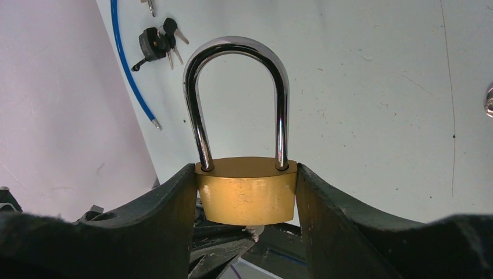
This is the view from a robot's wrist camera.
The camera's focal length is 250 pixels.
Which direction on screen, down or up, brings the key at pixel <170, 26> to the brass padlock at pixel <247, 184>?
A: up
B: down

B

Fingers open to 7 cm. Is the brass padlock at pixel <247, 184> too wide for them?
A: Yes
B: No

B

Which way, left or right, should the key at pixel <170, 26> be dragged across the image to reach the brass padlock at pixel <247, 184>?
A: left
B: right

B

Which is it for the key at pixel <170, 26> to reach the brass padlock at pixel <247, 184>: farther from the camera, or closer to it?
A: closer
B: farther

A

